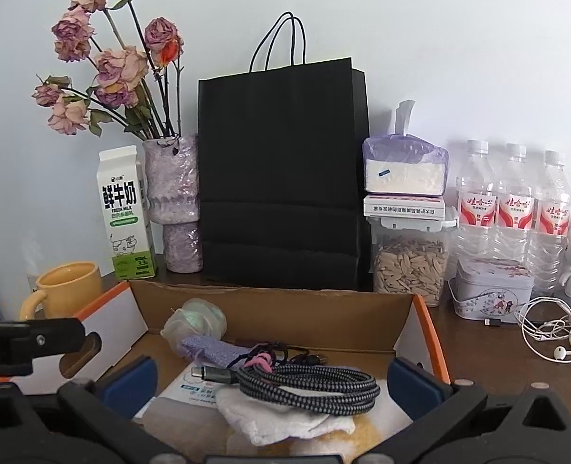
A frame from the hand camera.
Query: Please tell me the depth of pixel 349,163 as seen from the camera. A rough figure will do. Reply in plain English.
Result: Depth: 44 cm.
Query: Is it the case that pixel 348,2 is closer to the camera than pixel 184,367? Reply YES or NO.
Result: NO.
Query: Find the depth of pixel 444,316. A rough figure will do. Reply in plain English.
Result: 41 cm, roughly.
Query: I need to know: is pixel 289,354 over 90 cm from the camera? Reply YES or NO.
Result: NO.
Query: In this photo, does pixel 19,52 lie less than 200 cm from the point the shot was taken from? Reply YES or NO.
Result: YES.
